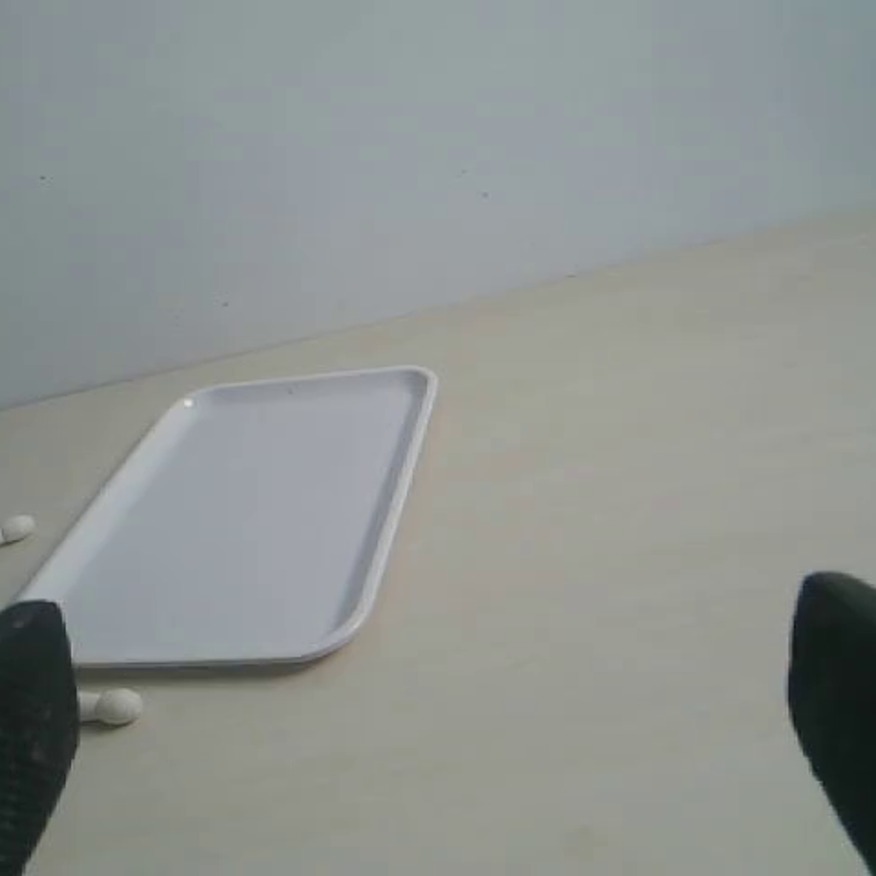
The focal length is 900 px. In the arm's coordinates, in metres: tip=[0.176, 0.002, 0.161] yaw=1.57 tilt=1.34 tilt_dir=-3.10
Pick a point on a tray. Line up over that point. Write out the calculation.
Tray: at (232, 546)
Going straight down, the gripper lands: below the picture
Gap right in the picture ≈ -0.137 m
Gap up in the picture ≈ 0.282 m
Picture right, in the arm's axes = (cos(yaw), sin(yaw)) = (cos(1.57), sin(1.57)) = (0.001, 1.000)
Picture up, in the arm's axes = (-sin(yaw), cos(yaw)) = (-1.000, 0.001)
Move = gap right × picture right + gap up × picture up = -0.137 × (0.001, 1.000) + 0.282 × (-1.000, 0.001) = (-0.282, -0.137) m
New position = tip + move = (0.176, 0.002) + (-0.282, -0.137) = (-0.106, -0.135) m
Length of the move = √((-0.282)² + (-0.137)²) = 0.314 m
Already lined up (within 0.02 m)? 0.314 ≥ 0.02, so no
